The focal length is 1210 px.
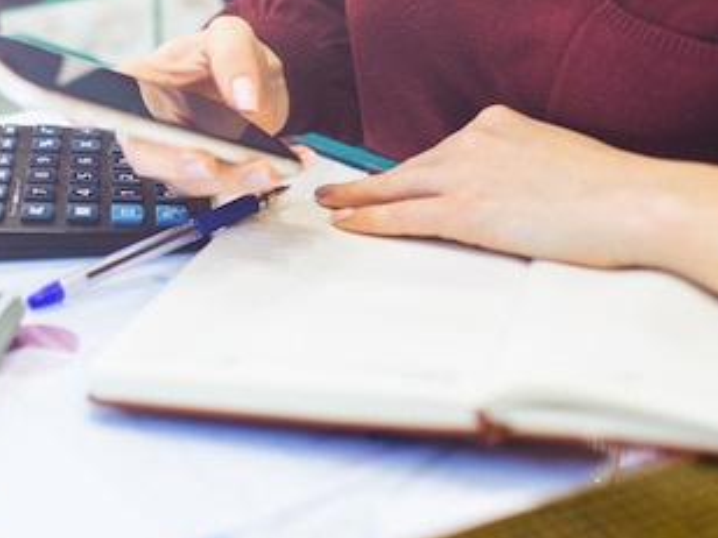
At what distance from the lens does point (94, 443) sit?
1.38ft

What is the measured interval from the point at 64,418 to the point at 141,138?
0.46 feet

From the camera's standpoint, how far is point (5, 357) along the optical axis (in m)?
0.47

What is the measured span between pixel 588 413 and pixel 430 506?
6cm

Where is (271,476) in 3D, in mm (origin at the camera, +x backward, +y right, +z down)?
(-408, -30, 69)

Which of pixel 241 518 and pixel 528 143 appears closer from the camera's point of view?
pixel 241 518

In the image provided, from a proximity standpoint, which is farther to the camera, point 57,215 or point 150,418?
point 57,215

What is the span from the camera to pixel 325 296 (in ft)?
1.60

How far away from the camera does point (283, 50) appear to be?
782 millimetres

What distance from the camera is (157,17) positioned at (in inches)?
38.7

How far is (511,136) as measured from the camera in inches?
23.4

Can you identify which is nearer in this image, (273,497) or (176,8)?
(273,497)

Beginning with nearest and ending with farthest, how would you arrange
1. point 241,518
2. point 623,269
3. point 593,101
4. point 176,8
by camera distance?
point 241,518 → point 623,269 → point 593,101 → point 176,8

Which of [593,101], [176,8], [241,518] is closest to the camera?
[241,518]

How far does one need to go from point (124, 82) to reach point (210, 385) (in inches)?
7.7

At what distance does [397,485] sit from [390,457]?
0.01 metres

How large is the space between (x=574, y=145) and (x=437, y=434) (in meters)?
0.21

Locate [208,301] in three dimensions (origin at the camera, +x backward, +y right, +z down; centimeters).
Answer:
(-48, -6, 1)

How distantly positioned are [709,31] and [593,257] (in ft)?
0.63

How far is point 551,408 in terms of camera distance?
0.41 metres

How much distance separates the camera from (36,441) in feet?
1.37

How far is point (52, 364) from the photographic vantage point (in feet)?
1.54

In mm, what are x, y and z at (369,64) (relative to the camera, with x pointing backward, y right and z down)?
(-794, 7, -135)
